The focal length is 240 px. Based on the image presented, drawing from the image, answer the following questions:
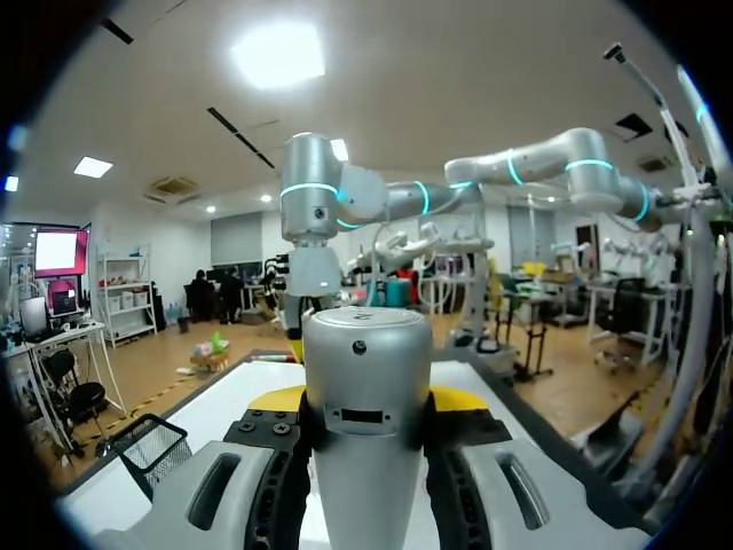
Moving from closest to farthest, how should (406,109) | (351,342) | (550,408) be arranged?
(351,342)
(550,408)
(406,109)

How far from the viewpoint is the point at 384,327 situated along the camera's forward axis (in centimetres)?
7.7

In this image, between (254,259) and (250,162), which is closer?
(250,162)

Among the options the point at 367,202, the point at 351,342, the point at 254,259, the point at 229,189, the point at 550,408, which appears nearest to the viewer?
the point at 351,342

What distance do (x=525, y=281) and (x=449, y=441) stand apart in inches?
198.31

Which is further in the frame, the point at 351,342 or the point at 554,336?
the point at 554,336

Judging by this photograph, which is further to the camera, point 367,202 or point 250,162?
point 250,162

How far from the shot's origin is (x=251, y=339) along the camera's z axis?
130.89 inches

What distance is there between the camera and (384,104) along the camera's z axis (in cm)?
196.9

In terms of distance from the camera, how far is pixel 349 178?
0.418 m

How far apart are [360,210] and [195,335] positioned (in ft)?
14.135

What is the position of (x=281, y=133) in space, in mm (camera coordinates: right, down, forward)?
(-1069, -1759, 2303)

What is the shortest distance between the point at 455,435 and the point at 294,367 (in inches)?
23.15

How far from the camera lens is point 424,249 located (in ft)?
4.818

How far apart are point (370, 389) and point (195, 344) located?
13.112ft

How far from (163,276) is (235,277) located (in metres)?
1.711

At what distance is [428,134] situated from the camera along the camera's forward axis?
8.427 ft

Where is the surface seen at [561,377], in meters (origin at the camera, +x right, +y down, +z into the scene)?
(1.705, 0.846, 1.572)

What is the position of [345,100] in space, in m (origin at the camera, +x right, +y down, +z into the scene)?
(-0.264, -1.780, 1.854)

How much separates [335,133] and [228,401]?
9.647 ft

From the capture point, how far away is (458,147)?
2834 mm

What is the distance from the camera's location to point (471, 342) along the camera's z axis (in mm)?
2096

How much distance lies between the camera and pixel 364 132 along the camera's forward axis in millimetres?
2520
